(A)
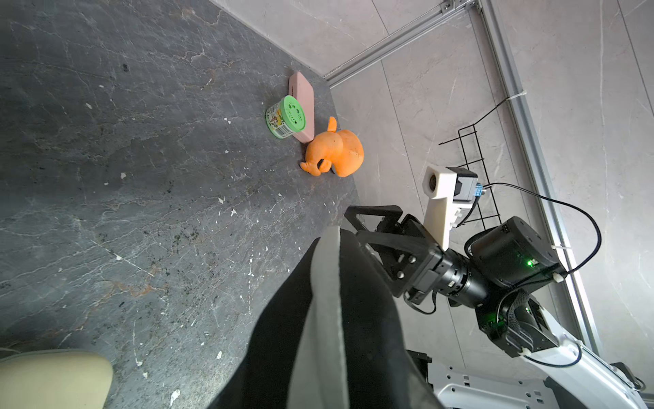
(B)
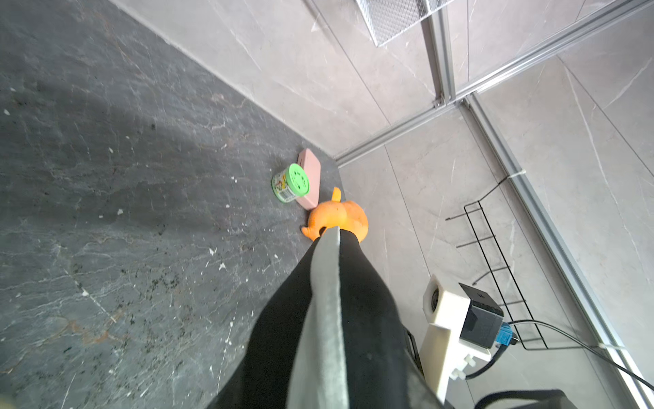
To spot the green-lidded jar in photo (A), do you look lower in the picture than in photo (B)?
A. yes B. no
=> B.
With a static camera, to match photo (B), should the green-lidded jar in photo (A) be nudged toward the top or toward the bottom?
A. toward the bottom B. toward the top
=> A.
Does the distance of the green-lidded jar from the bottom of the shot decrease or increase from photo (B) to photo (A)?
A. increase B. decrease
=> A.
